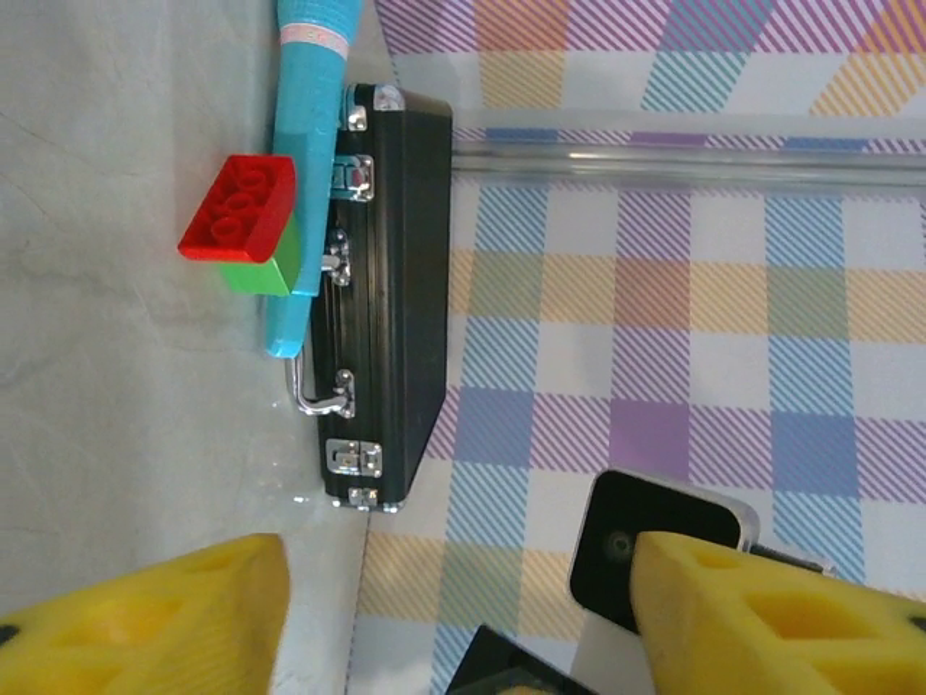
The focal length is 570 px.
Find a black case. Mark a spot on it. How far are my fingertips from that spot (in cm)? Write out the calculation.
Where the fingertips would meet: at (459, 564), depth ≈ 9.3 cm
Black case: at (378, 325), depth ≈ 37.6 cm
Ahead = object depth - fingertip depth = 37.6 - 9.3 = 28.3 cm
Right of the fingertips ≈ -5.1 cm
Down from the fingertips ≈ -5.1 cm
Straight-line distance = √(ahead² + right² + down²) = √(28.3² + (-5.1)² + (-5.1)²) = 29.2 cm
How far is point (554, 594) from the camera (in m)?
0.614
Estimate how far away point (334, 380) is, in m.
0.391
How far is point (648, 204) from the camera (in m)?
0.716
